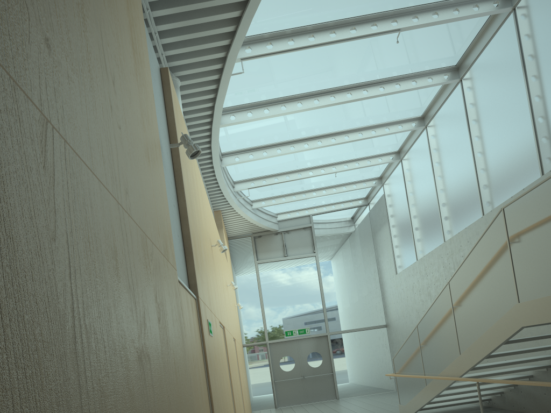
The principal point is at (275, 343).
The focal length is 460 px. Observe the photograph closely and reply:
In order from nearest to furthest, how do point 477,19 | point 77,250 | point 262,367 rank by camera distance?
point 77,250
point 477,19
point 262,367

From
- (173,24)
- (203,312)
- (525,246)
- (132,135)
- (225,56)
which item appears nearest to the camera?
(132,135)

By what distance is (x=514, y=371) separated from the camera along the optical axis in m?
6.73

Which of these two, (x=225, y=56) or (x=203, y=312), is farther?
(x=225, y=56)

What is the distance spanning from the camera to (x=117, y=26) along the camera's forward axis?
2.11 meters

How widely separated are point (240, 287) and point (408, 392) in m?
7.62

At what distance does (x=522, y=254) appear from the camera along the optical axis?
4.51 meters

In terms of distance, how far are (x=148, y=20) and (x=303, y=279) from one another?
10458 mm

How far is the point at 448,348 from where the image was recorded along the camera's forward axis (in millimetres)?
6561

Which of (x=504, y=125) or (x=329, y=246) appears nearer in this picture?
(x=504, y=125)

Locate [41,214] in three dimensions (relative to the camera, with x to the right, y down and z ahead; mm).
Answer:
(-519, -285, 1013)

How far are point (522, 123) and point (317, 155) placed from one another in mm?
5016

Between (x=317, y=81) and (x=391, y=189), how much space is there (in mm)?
5563

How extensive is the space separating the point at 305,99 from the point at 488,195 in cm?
360

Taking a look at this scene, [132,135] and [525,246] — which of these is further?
[525,246]

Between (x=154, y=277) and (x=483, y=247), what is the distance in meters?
4.32

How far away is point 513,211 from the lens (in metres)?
4.57

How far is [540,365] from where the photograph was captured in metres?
6.86

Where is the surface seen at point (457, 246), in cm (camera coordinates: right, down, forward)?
(365, -194, 917)

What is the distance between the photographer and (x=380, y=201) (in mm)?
13653

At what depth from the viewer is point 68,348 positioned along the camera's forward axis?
1.06m

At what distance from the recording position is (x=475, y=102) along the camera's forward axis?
7.86 m

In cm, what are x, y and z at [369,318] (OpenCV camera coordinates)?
(306, -82, 1484)
